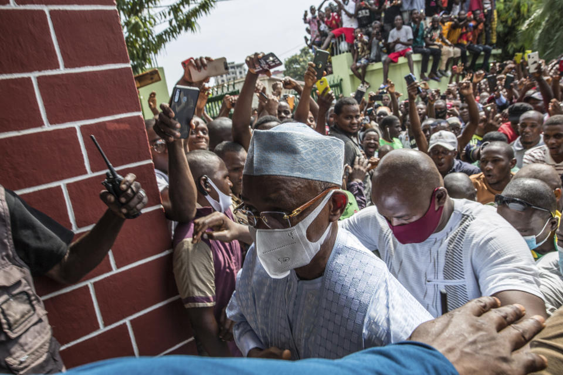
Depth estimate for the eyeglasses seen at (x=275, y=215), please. roughly 31.4 inches
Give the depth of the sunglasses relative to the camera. roughly 52.8 inches
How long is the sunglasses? roughly 6.8 inches
